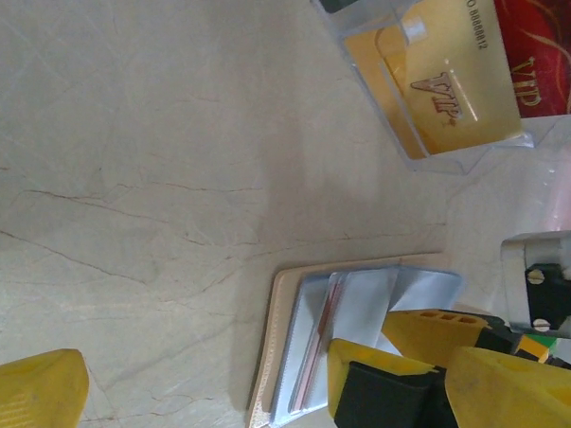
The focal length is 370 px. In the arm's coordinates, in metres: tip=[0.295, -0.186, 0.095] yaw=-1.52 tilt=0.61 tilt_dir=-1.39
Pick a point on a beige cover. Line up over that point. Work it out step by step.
Beige cover: pixel (282, 331)
Spot straight below the gripper: (157, 259)
Offset right in the image ≈ 0.062 m
Offset up in the image ≈ -0.059 m
Image right, in the arm's axes = (cos(yaw), sin(yaw)) = (cos(-1.52), sin(-1.52)) = (0.051, -0.999)
Image up, in the arm's axes = (-sin(yaw), cos(yaw)) = (0.999, 0.051)
Move = offset right × image right + offset up × image up = 0.062 × (0.051, -0.999) + (-0.059) × (0.999, 0.051) = (-0.056, -0.065) m
New position = tip + move = (0.295, -0.186) + (-0.056, -0.065) = (0.239, -0.251) m
Length of the move = √((-0.056)² + (-0.065)²) = 0.086 m
Lined up before moving (within 0.02 m)? 0.086 ≥ 0.02, so no
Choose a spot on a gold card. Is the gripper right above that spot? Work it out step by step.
Gold card: pixel (438, 85)
Spot straight below the gripper: (157, 259)
Offset right in the image ≈ 0.125 m
Offset up in the image ≈ 0.066 m
Image right, in the arm's axes = (cos(yaw), sin(yaw)) = (cos(-1.52), sin(-1.52)) = (0.051, -0.999)
Image up, in the arm's axes = (-sin(yaw), cos(yaw)) = (0.999, 0.051)
Move = offset right × image right + offset up × image up = 0.125 × (0.051, -0.999) + 0.066 × (0.999, 0.051) = (0.072, -0.122) m
New position = tip + move = (0.295, -0.186) + (0.072, -0.122) = (0.367, -0.308) m
Length of the move = √(0.072² + (-0.122)²) = 0.142 m
Lined up (within 0.02 m)? 0.142 ≥ 0.02, so no
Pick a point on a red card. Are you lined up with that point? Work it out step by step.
Red card: pixel (533, 57)
Spot straight below the gripper: (157, 259)
Offset right in the image ≈ 0.156 m
Offset up in the image ≈ 0.076 m
Image right, in the arm's axes = (cos(yaw), sin(yaw)) = (cos(-1.52), sin(-1.52)) = (0.051, -0.999)
Image up, in the arm's axes = (-sin(yaw), cos(yaw)) = (0.999, 0.051)
Move = offset right × image right + offset up × image up = 0.156 × (0.051, -0.999) + 0.076 × (0.999, 0.051) = (0.084, -0.152) m
New position = tip + move = (0.295, -0.186) + (0.084, -0.152) = (0.379, -0.338) m
Length of the move = √(0.084² + (-0.152)²) = 0.174 m
Lined up (within 0.02 m)? 0.174 ≥ 0.02, so no
